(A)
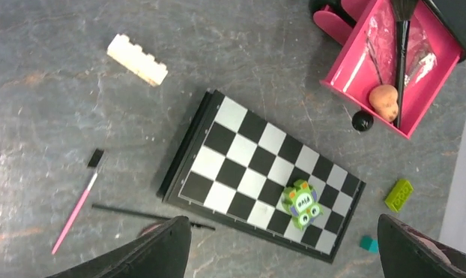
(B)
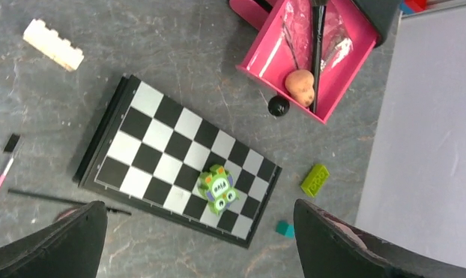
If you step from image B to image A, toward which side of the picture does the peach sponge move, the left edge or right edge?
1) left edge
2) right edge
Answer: 2)
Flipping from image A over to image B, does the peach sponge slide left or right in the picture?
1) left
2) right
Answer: 1)
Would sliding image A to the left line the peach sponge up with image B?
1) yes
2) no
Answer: 1)
